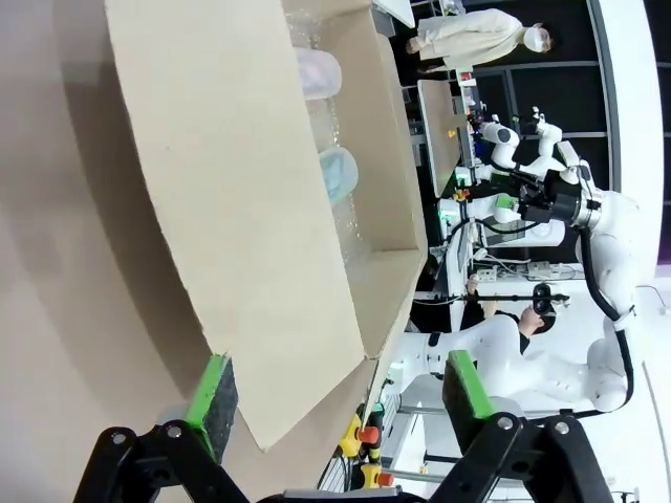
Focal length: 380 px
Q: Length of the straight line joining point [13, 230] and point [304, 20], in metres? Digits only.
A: 0.411
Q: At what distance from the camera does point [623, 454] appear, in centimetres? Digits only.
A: 210.3
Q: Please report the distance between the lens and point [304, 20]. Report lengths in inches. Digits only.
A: 16.4
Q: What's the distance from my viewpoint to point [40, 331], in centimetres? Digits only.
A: 17.1
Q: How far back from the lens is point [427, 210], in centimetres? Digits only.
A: 195.8
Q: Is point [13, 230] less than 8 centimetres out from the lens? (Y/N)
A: N
